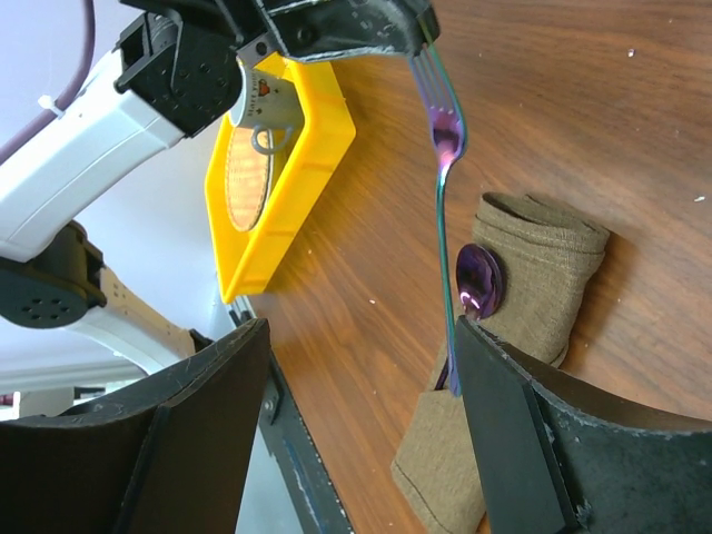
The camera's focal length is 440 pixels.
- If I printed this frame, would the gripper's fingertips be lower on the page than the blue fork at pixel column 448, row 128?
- yes
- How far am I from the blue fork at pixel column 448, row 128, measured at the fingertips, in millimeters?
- 90 mm
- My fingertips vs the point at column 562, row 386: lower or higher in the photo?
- higher
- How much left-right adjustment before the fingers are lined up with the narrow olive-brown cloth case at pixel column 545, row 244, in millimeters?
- right by 98 mm
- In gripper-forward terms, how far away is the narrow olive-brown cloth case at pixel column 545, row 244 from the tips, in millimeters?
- 80 mm
